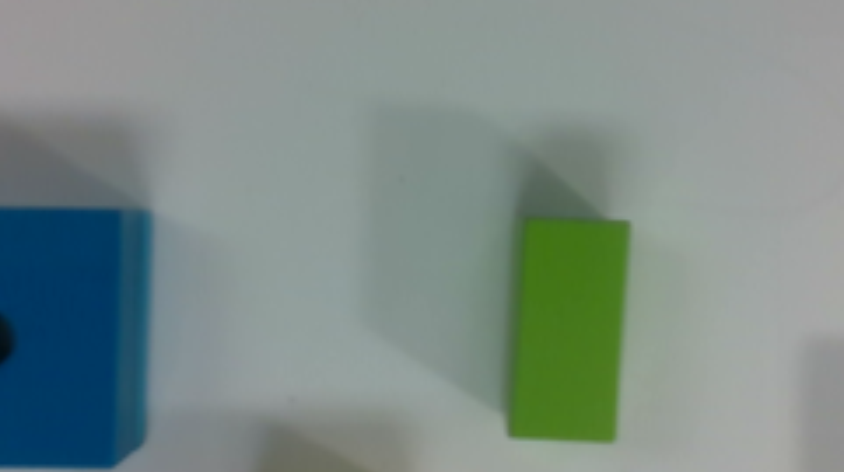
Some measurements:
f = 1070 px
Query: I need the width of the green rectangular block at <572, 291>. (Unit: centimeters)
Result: 2.8 centimeters
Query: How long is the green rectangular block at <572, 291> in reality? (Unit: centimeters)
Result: 5.8 centimeters
